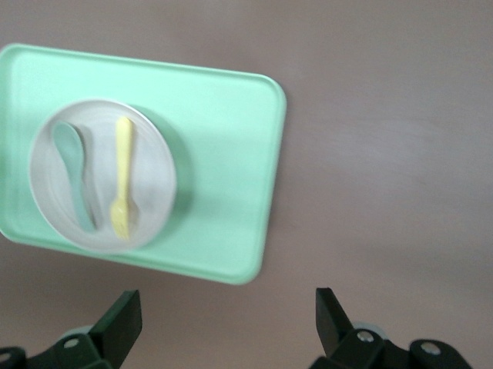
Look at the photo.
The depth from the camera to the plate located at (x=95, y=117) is 38 cm.
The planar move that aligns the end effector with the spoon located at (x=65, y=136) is 22 cm to the left and 10 cm up.
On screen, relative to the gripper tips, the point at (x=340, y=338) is lower.
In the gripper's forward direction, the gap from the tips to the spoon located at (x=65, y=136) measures 23 cm.
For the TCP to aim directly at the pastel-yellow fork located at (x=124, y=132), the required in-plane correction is 14 cm to the left and 10 cm up.
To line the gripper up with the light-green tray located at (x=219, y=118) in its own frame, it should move 2 cm to the left and 12 cm up.
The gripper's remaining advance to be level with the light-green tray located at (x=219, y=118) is 22 cm.
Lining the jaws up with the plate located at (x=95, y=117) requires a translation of 19 cm to the left and 12 cm up.
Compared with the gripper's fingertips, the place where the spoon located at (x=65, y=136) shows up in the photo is higher.
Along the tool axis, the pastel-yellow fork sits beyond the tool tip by 23 cm.
